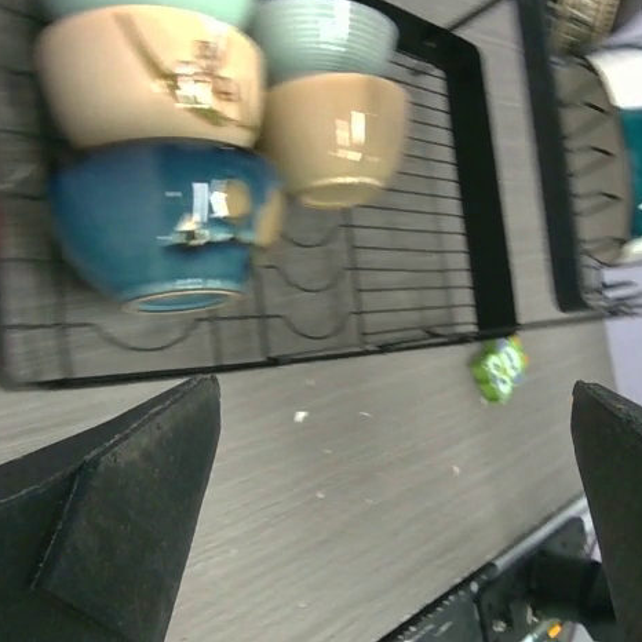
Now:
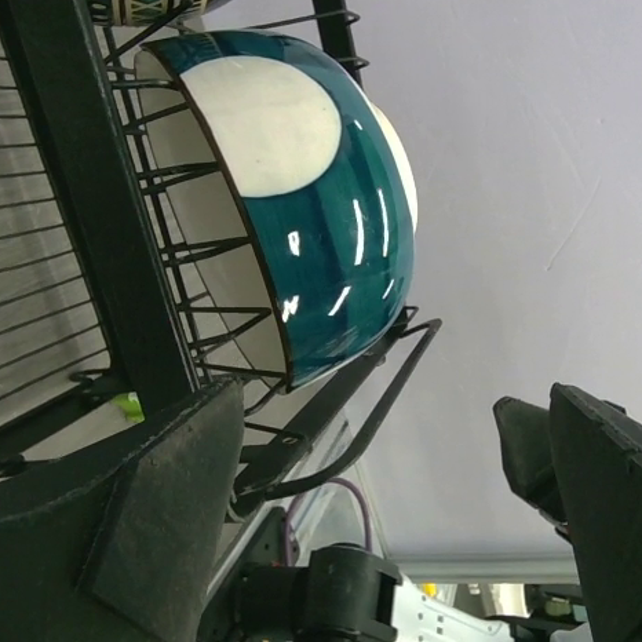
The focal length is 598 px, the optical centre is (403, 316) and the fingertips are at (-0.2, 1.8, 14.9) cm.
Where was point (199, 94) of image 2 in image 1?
[599, 64]
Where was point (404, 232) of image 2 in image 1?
out of view
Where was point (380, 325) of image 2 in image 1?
out of view
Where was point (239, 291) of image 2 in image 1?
[602, 184]
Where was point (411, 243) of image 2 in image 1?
out of view
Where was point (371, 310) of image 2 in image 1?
out of view
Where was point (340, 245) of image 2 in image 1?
out of view
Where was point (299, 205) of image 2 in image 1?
out of view
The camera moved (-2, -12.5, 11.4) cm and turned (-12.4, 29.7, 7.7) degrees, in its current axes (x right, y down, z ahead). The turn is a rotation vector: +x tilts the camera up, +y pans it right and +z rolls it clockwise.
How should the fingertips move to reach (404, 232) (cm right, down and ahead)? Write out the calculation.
Match in image 1: out of view, so can't triangulate
Depth ≈ 17.2 cm
Right of the camera = (x − centre x) × depth / focal length = (404 − 403) × 17.2 / 598 = 0.0 cm
Down from the camera = (y − centre y) × depth / focal length = (232 − 316) × 17.2 / 598 = -2.4 cm
From the fingertips = (right, down, depth) − fingertips = (0.0, -2.4, 17.2) − (-0.2, 1.8, 14.9) = (0.2, -4.2, 2.3) cm
If I closed now, would that point be between the fingertips? no
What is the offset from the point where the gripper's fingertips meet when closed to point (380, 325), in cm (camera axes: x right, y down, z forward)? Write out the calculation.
Match in image 1: out of view, so can't triangulate
Depth ≈ 18.2 cm
Right of the camera = (x − centre x) × depth / focal length = (380 − 403) × 18.2 / 598 = -0.7 cm
Down from the camera = (y − centre y) × depth / focal length = (325 − 316) × 18.2 / 598 = 0.3 cm
From the fingertips = (right, down, depth) − fingertips = (-0.7, 0.3, 18.2) − (-0.2, 1.8, 14.9) = (-0.5, -1.5, 3.3) cm
If I closed now, would that point be between the fingertips? no
